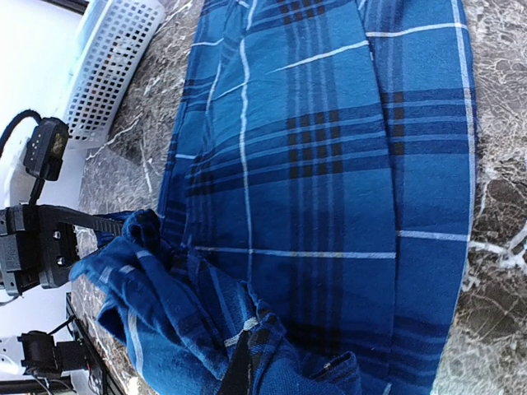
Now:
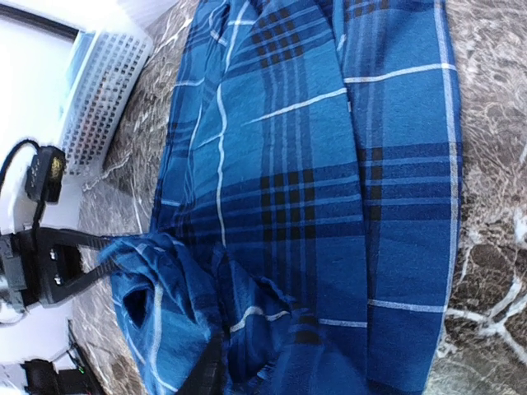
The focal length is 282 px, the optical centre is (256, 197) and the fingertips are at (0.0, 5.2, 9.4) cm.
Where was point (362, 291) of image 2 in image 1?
[389, 222]
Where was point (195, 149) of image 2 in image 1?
[216, 99]
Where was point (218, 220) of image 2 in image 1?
[241, 163]
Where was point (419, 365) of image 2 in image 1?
[447, 296]
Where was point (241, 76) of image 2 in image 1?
[265, 31]
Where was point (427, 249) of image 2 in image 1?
[449, 181]
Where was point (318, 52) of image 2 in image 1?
[340, 11]
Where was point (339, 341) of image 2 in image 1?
[368, 274]
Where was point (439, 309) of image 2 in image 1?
[463, 238]
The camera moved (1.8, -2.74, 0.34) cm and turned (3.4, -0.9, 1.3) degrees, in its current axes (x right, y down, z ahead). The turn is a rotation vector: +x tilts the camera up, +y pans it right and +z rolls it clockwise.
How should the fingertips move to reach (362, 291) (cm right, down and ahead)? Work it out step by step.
Same point in image 1: (389, 222)
Lens distortion: too large to triangulate
Depth ≈ 12.5 cm
Right of the camera ≈ 5.1 cm
Down from the camera ≈ 4.5 cm
From the fingertips = (right, down, depth) − fingertips = (5.1, 4.5, 12.5) − (0.0, 5.2, 9.4) = (5.1, -0.7, 3.1) cm
If I closed now, would that point be between the fingertips? no
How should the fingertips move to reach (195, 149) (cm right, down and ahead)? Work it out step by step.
Same point in image 1: (216, 99)
Lens distortion: too large to triangulate
Depth ≈ 22.3 cm
Right of the camera = (x − centre x) × depth / focal length = (195 − 256) × 22.3 / 282 = -4.8 cm
Down from the camera = (y − centre y) × depth / focal length = (149 − 197) × 22.3 / 282 = -3.8 cm
From the fingertips = (right, down, depth) − fingertips = (-4.8, -3.8, 22.3) − (0.0, 5.2, 9.4) = (-4.8, -9.0, 12.9) cm
If I closed now, would that point be between the fingertips? no
